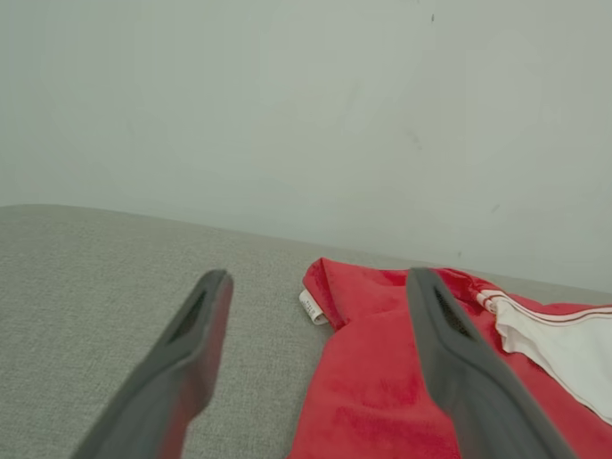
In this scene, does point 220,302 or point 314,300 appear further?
point 314,300

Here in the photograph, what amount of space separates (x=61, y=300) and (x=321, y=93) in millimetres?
410

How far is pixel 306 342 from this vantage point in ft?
0.931

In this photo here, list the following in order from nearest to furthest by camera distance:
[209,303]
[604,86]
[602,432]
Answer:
[209,303] < [602,432] < [604,86]

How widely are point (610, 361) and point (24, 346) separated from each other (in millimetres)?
359

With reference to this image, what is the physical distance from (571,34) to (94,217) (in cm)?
60.5

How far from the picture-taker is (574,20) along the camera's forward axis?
538 millimetres

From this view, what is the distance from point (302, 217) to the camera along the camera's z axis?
652mm

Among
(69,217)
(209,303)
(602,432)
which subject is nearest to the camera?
(209,303)

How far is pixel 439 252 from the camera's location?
0.671 m

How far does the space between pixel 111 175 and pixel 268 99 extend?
0.865ft

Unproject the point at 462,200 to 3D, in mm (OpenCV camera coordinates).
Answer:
(227, -41, 637)

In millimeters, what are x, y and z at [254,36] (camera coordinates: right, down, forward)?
(-67, -246, 549)

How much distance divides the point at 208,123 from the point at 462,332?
57.0 cm

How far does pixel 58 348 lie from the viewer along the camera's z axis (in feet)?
0.821

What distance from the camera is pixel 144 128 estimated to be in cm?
61.1

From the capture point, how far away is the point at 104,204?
2.190 feet

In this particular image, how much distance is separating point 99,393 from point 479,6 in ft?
1.884

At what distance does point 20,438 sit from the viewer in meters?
0.199

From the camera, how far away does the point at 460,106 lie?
0.582m

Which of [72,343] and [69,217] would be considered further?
[69,217]

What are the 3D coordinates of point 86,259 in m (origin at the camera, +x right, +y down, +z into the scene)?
(-0.169, 0.024, 0.337)

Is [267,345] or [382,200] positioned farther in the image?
[382,200]
